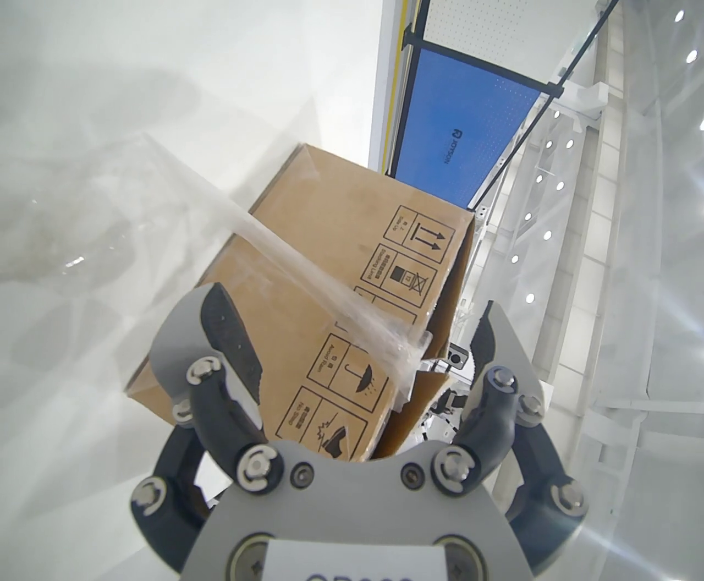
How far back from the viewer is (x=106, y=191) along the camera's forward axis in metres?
0.110

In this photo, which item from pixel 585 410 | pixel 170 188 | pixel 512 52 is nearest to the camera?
pixel 170 188

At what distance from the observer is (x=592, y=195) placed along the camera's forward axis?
17.194 feet

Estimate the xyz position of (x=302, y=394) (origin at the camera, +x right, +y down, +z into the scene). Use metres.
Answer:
(-0.036, 0.066, 0.165)

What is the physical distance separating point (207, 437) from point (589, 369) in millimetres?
6853

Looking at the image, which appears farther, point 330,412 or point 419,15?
point 419,15

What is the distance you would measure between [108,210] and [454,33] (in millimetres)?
2420

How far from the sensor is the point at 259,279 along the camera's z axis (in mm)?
188

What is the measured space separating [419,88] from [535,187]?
547.1 centimetres

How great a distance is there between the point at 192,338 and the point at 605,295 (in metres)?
7.043

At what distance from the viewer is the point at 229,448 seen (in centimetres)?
6.5

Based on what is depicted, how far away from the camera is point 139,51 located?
9.6 centimetres

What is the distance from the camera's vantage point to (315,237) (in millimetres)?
199

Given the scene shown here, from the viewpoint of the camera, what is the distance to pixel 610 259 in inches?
201.58

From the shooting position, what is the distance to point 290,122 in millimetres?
205

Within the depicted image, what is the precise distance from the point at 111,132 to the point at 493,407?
175mm

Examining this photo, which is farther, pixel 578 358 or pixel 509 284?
pixel 509 284

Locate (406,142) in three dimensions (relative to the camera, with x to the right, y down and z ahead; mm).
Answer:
(469, -1490, 2616)

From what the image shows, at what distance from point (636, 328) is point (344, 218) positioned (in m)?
6.324

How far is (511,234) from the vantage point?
20.737 feet

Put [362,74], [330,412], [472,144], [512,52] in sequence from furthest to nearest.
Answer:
[472,144] → [512,52] → [362,74] → [330,412]

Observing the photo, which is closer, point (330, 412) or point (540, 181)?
point (330, 412)

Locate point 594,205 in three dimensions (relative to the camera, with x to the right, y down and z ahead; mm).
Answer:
(4879, -1768, 5182)
